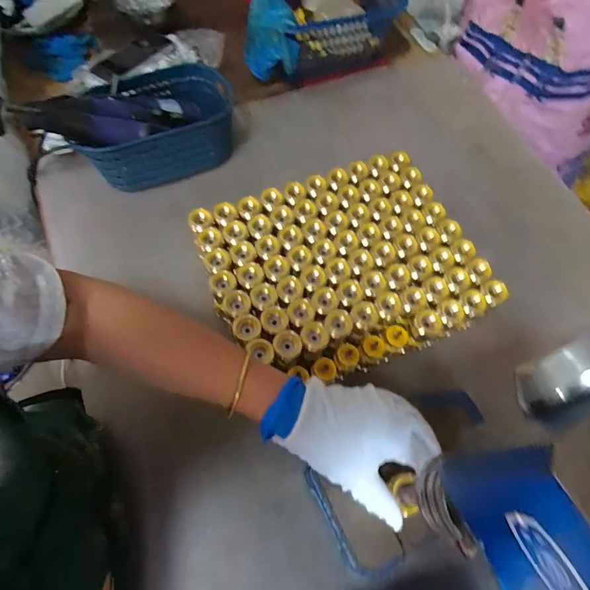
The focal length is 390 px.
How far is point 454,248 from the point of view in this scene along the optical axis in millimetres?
499

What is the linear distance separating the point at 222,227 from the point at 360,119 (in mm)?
377

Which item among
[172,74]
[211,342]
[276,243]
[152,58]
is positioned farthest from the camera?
[152,58]

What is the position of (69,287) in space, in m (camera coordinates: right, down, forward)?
(-0.184, -0.006, 0.322)

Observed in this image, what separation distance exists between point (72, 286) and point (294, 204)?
288mm

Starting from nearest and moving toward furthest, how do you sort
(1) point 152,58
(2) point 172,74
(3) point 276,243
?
(3) point 276,243
(2) point 172,74
(1) point 152,58

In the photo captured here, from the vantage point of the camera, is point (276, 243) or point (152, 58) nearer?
point (276, 243)

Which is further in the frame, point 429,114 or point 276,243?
point 429,114

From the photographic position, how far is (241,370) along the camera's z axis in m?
0.323

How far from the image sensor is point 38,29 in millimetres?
692

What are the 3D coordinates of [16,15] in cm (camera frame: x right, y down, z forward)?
(-48.6, -48.8, 68.9)

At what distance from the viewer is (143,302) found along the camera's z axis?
0.332 metres

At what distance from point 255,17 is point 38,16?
1.224 feet

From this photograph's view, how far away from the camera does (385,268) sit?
487mm

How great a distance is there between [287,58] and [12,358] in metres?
0.630

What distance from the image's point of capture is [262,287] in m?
0.457

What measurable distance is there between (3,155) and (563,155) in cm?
95.5

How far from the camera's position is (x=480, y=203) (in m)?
0.635

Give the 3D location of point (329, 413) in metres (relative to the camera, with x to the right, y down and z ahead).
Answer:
(0.028, 0.096, 0.320)

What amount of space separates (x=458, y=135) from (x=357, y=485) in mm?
734

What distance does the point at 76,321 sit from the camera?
31.8 cm

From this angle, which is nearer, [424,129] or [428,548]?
[428,548]

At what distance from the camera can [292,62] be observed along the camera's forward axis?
0.691 meters
